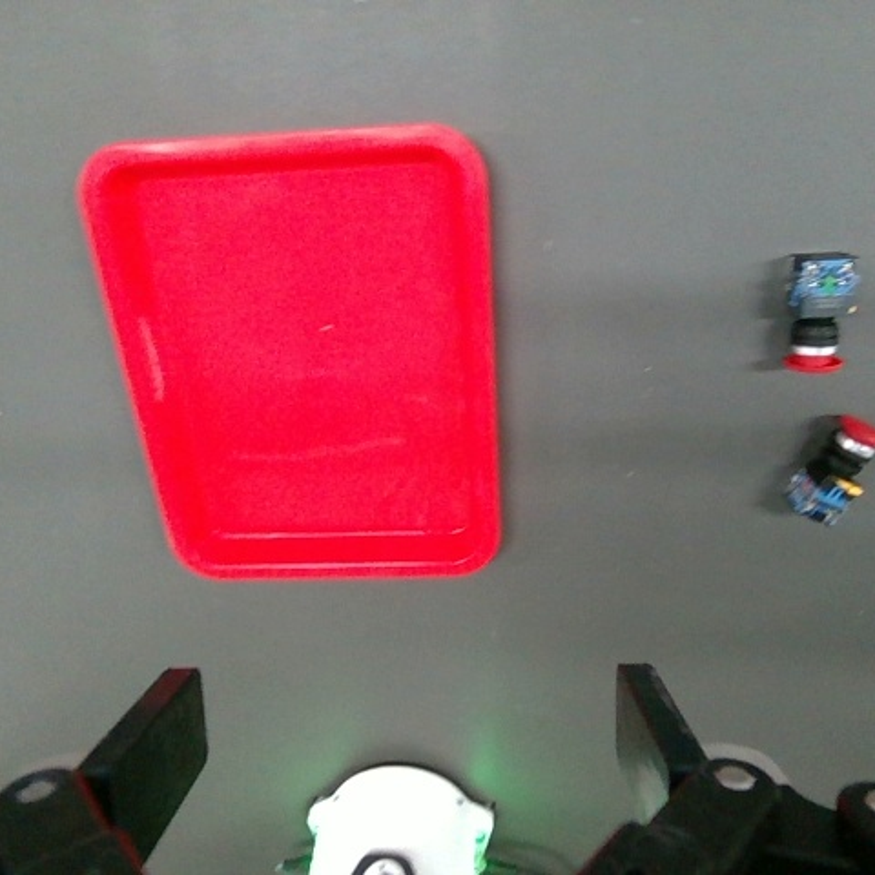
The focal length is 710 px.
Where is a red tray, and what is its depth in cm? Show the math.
Pixel: (307, 349)
Edge pixels: (280, 134), (308, 578)
Apparent span = √((308 − 280)² + (578 − 134)²) = 445 px
Real span ≈ 33.4 cm
Depth = focal length × real span ÷ apparent span = 710 × 33.4 ÷ 445 = 53.3 cm
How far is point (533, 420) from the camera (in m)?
0.537
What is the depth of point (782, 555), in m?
0.575
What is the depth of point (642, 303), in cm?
49.6
